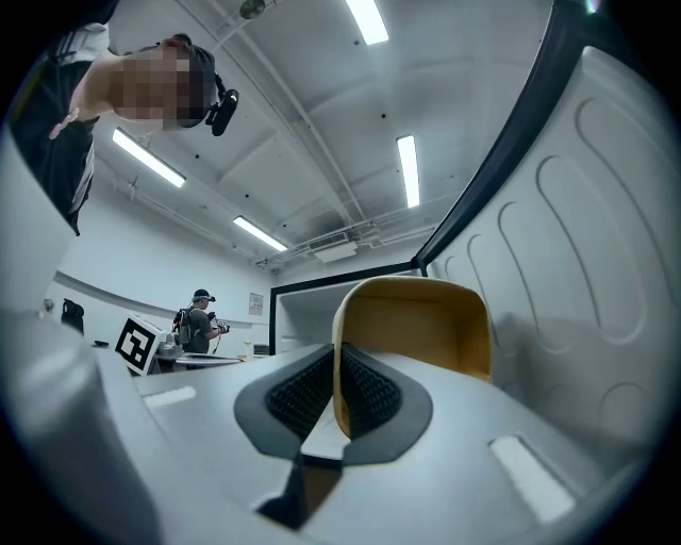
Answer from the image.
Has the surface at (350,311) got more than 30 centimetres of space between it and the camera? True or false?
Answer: false
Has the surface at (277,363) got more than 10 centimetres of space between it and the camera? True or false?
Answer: false
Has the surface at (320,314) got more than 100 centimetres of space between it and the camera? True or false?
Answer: false
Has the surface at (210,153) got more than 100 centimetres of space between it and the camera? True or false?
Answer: true
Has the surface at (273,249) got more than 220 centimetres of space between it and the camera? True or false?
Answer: true
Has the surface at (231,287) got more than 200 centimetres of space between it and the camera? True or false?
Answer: true
